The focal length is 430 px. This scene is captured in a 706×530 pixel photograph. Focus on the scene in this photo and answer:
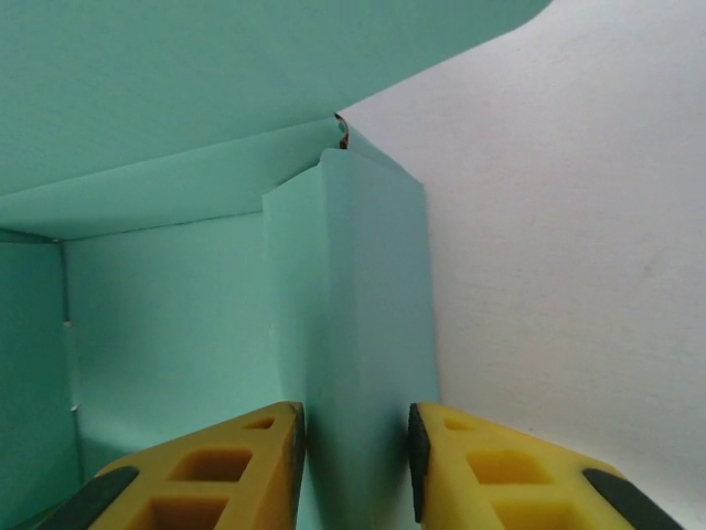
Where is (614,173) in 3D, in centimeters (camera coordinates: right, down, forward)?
(5.9, -2.0, 9.6)

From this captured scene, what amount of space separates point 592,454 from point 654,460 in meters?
0.01

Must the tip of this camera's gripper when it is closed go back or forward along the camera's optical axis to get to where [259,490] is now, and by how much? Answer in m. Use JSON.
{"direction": "back", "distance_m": 0.033}

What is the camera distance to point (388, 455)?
0.09 meters

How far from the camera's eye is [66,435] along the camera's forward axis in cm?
19.8

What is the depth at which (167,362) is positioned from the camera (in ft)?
0.55

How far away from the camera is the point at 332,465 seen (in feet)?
0.28

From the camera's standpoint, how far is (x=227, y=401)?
15.2cm

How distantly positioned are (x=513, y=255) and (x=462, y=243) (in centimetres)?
1.3

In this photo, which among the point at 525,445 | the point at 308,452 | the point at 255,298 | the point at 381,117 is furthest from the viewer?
the point at 255,298

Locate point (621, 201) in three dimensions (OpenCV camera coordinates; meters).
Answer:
(0.060, -0.014, 0.096)

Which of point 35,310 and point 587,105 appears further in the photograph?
point 35,310

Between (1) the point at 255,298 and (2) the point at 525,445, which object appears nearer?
(2) the point at 525,445

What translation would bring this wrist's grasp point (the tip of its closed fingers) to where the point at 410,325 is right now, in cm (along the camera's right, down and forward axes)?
(1.2, -2.1, 1.0)

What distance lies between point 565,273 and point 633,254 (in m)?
0.01

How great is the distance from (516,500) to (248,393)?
4.22 inches

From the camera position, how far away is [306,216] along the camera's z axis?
0.308 feet

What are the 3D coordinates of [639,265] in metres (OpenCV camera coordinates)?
(0.063, 0.000, 0.095)

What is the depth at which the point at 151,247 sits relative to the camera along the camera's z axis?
173 millimetres

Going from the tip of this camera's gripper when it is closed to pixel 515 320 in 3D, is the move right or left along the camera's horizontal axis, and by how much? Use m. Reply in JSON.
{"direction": "right", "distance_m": 0.039}

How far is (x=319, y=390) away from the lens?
89 millimetres

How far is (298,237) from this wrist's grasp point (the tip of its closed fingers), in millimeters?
44

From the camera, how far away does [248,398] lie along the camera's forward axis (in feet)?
0.48

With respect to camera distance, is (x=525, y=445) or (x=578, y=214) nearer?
(x=525, y=445)

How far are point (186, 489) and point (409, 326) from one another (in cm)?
5.9

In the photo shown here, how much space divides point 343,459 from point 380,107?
0.09m

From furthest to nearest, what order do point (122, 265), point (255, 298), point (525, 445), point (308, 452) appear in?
point (122, 265), point (255, 298), point (308, 452), point (525, 445)
